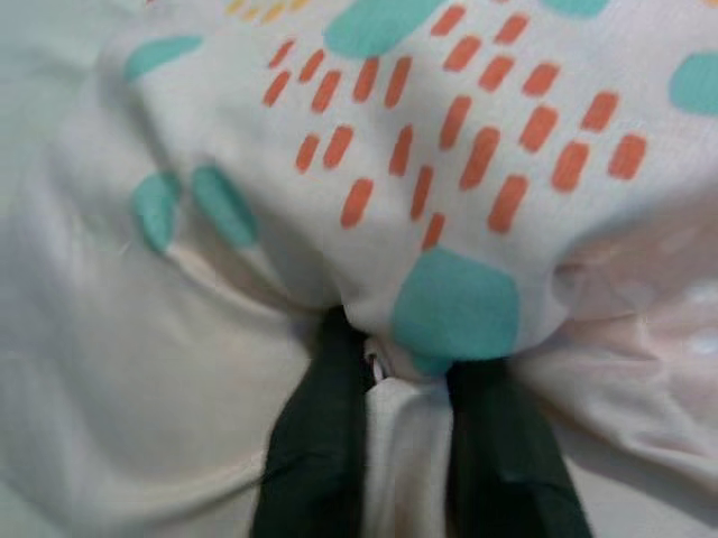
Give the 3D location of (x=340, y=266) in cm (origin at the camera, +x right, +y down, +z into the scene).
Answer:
(-0.4, 0.0, 7.5)

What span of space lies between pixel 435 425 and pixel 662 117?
0.190ft

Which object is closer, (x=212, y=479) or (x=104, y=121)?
(x=212, y=479)

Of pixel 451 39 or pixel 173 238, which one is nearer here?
pixel 451 39

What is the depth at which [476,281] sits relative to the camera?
0.211 ft

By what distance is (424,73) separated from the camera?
6.9 centimetres

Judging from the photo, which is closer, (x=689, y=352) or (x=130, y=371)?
(x=689, y=352)

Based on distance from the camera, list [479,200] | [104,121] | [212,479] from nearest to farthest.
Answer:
[479,200] → [212,479] → [104,121]

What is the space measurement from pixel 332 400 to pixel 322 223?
2.8cm

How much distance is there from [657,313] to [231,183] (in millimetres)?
80

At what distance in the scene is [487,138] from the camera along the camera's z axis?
6.4cm

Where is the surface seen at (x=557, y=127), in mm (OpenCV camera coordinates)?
(28, -20, 65)

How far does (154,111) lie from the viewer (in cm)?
9.9

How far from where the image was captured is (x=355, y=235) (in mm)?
73

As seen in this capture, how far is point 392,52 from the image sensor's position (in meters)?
0.072

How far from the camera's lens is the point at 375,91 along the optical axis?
0.074m

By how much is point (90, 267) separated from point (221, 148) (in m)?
0.051

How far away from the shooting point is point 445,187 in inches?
2.60

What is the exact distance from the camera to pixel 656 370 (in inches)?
3.13

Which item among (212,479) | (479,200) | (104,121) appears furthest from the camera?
(104,121)

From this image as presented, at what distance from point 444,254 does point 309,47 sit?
0.046m

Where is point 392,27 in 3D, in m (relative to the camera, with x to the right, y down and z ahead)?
(0.005, -0.038, 0.072)
